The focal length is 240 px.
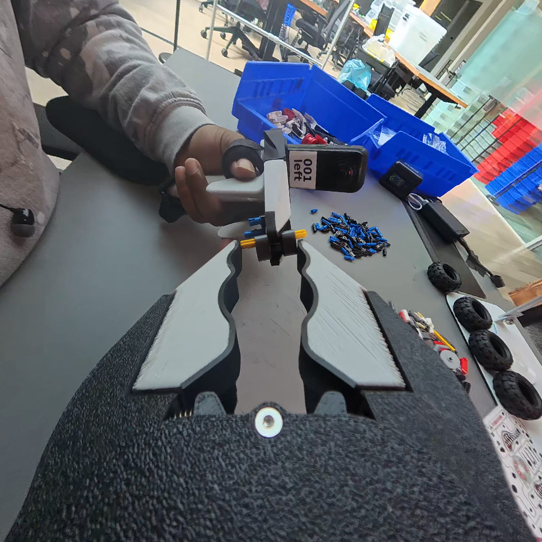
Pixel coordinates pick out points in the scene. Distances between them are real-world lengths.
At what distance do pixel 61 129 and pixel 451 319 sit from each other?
0.594m

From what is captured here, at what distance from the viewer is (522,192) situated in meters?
3.654

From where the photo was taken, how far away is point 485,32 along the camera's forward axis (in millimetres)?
4354

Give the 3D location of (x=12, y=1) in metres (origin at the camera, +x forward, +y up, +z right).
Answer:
(0.212, 0.241, -0.232)

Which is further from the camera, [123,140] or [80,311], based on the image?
[123,140]

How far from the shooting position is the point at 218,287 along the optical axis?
0.097m

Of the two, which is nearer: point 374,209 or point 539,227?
point 374,209

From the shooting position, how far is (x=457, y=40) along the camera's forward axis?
191.38 inches

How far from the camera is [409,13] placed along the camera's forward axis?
10.370 ft

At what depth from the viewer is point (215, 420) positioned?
5.2cm

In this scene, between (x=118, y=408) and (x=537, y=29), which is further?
(x=537, y=29)

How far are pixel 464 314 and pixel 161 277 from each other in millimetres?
427

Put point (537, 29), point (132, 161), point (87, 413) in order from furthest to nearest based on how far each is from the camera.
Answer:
point (537, 29), point (132, 161), point (87, 413)

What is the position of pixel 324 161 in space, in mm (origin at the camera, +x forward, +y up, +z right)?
(248, 114, 55)

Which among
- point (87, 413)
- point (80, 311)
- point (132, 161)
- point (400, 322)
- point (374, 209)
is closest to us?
point (87, 413)

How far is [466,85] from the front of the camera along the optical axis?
14.778ft

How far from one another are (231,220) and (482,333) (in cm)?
38.4

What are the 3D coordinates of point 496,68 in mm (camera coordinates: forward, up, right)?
(4040, 3443, 3816)

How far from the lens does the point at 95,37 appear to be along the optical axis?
0.251 m

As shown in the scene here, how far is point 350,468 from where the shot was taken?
0.150 ft

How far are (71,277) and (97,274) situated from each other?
0.018m

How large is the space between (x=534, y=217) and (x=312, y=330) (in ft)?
19.798

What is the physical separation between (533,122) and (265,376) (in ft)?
17.915
